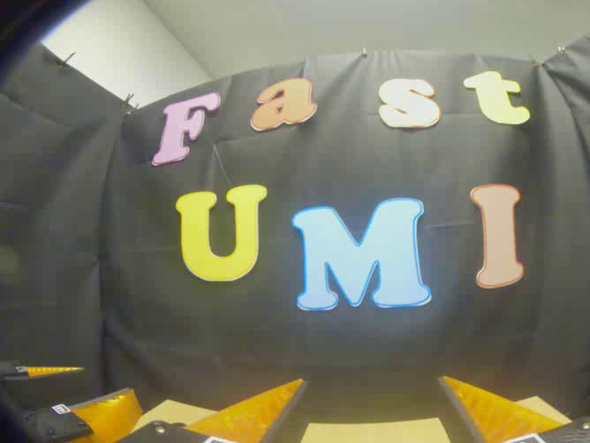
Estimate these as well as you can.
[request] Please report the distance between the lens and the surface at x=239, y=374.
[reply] 73.3 cm
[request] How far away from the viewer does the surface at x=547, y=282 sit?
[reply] 53.5 cm
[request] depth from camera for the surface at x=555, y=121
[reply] 62.8 cm
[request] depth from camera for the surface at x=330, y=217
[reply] 74.9 cm
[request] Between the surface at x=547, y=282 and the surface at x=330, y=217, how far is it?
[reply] 62.1 cm
